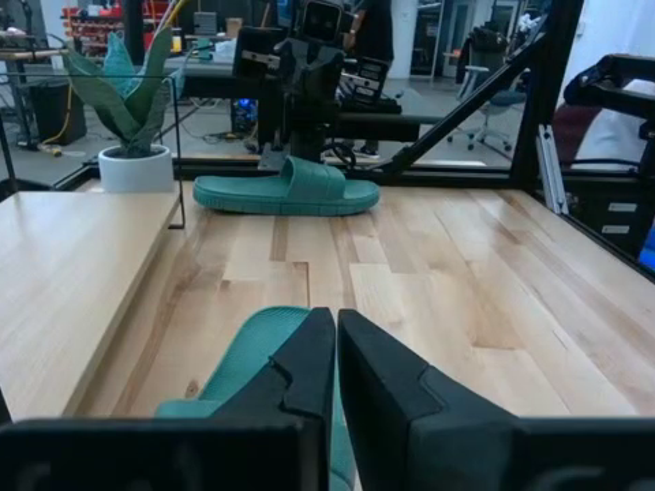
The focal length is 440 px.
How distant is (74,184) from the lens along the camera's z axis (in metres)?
0.601

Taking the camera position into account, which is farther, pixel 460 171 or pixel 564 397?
pixel 460 171

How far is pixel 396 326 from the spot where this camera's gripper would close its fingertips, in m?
0.292

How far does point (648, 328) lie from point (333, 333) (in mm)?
432

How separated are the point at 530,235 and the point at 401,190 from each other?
0.658ft

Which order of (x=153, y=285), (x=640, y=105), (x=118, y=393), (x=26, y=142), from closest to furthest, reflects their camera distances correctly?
1. (x=118, y=393)
2. (x=153, y=285)
3. (x=640, y=105)
4. (x=26, y=142)

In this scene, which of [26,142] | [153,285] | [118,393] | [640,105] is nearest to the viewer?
[118,393]

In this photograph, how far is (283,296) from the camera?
1.386 ft

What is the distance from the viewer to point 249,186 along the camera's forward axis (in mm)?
592

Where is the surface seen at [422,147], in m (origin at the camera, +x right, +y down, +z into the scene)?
(0.153, -0.159, 0.735)

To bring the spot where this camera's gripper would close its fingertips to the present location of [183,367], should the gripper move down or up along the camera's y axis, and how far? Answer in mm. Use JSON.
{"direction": "down", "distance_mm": 74}

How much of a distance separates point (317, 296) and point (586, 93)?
49.8cm

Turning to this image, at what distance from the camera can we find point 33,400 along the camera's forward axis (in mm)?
239

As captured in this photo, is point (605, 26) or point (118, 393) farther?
point (605, 26)

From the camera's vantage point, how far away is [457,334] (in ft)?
1.267

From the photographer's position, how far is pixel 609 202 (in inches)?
26.77

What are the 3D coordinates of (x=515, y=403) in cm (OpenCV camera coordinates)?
(13.1, 11.1, 31.9)

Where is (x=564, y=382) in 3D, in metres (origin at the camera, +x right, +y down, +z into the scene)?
(0.177, 0.103, 0.343)

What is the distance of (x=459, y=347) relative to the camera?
0.373 m

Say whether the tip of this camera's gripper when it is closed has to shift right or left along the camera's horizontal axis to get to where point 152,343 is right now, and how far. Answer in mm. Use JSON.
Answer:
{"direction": "left", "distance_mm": 146}

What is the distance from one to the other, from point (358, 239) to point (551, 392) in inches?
10.62

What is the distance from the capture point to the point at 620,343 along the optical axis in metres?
0.391

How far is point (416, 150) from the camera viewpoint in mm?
736

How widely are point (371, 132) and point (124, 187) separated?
544mm

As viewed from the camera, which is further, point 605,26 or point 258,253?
point 605,26

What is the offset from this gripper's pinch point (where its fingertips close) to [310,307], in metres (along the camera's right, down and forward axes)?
(-0.018, 0.037, 0.298)
